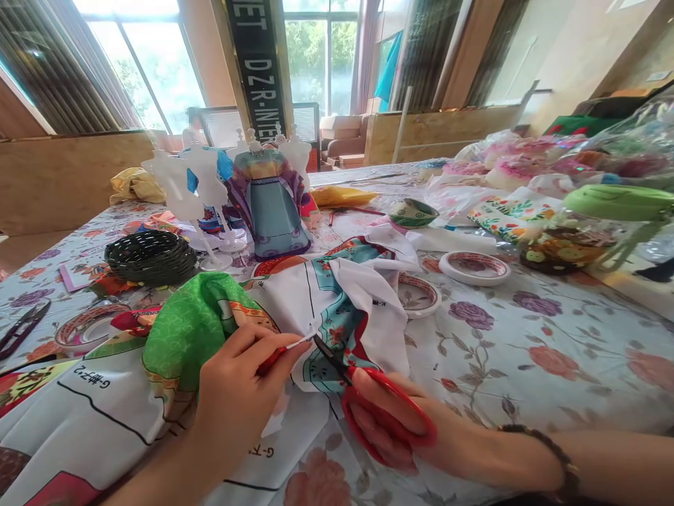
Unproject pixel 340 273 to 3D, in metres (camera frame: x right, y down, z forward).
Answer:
(0.003, 0.037, 0.305)

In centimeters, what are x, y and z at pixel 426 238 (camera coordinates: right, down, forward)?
(16.7, -3.5, 46.1)

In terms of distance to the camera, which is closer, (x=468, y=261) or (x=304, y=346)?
(x=304, y=346)

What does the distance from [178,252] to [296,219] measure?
0.664 ft

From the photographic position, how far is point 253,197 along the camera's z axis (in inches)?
13.25

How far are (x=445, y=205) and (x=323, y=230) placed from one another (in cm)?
31.3

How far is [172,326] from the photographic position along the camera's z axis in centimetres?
18.8

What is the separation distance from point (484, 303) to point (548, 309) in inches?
2.87

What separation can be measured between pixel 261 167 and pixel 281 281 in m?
0.209

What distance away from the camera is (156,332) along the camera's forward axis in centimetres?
17.6

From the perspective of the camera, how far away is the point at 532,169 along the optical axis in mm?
577

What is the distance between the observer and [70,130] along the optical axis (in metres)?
1.498

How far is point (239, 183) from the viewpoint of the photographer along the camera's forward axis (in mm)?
309

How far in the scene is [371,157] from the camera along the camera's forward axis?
2668mm

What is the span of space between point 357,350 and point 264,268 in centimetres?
22.7

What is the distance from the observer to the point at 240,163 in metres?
0.294

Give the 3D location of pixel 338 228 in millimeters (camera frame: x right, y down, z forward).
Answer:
(0, -79, 551)

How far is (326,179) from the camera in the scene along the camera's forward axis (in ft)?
3.380

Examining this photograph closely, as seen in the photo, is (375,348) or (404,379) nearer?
(404,379)

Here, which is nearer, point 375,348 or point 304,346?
point 304,346

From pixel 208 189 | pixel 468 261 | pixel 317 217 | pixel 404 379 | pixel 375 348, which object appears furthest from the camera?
pixel 317 217

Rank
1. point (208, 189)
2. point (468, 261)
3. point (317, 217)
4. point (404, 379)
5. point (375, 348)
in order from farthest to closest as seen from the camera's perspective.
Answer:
1. point (317, 217)
2. point (468, 261)
3. point (208, 189)
4. point (375, 348)
5. point (404, 379)

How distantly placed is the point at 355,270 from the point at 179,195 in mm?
285
